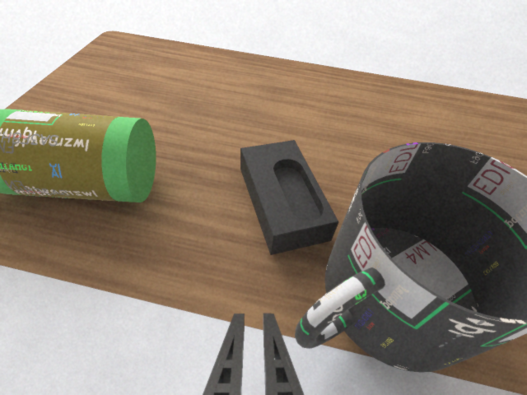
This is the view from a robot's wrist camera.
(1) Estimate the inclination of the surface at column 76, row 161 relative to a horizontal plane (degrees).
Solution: 51°
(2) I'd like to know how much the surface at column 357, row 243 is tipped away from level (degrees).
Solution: 90°
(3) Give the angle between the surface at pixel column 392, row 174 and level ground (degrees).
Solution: 90°
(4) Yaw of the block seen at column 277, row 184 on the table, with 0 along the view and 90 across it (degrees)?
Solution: 21°
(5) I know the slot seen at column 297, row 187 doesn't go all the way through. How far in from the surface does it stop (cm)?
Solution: 0.9cm
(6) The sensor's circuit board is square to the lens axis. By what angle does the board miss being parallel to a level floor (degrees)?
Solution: 40°
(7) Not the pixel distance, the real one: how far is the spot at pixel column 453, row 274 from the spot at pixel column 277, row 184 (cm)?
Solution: 13.2cm
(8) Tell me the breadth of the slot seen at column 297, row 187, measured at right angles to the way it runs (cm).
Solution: 2.3cm
